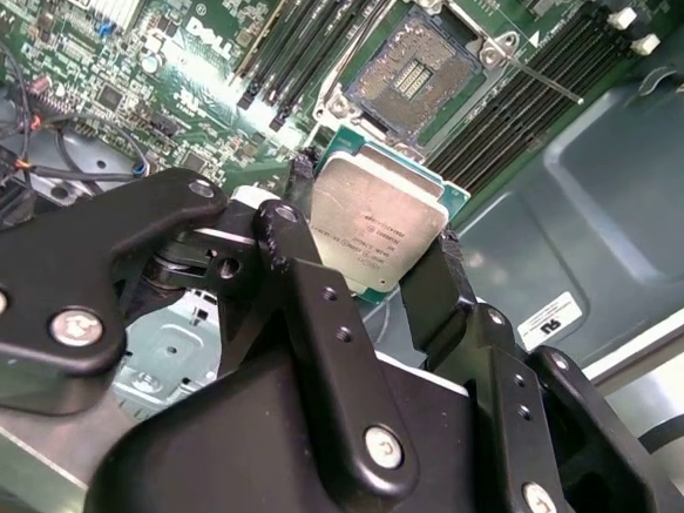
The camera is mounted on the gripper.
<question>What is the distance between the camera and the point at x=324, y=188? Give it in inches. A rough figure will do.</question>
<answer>about 5 inches</answer>
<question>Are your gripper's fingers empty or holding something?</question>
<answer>Holding something</answer>
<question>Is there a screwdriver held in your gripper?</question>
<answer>No, there is no screwdriver in your gripper.</answer>
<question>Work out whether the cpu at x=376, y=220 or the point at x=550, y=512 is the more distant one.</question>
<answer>the cpu at x=376, y=220</answer>
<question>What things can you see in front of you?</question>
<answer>A CPU, a green motherboard, memory slots, wires, a metal chassis and black gripper fingers</answer>
